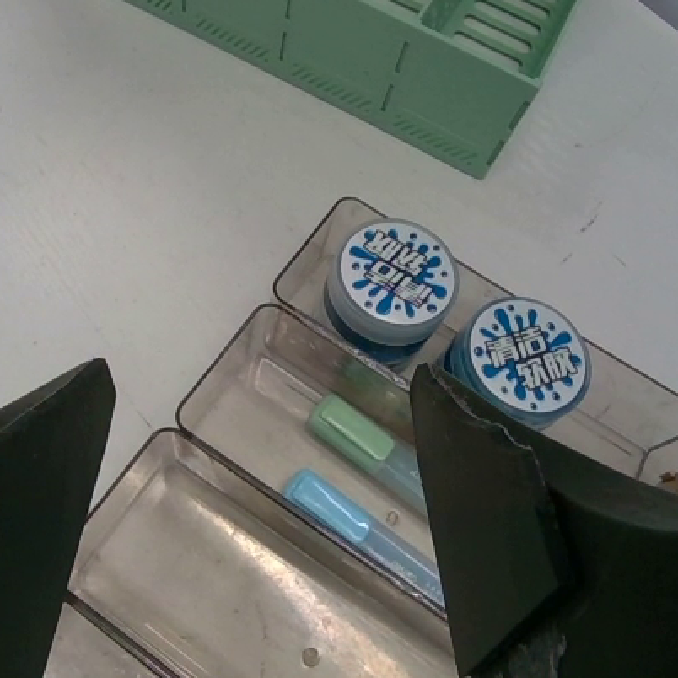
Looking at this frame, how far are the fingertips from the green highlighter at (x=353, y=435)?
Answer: about 20.2 cm
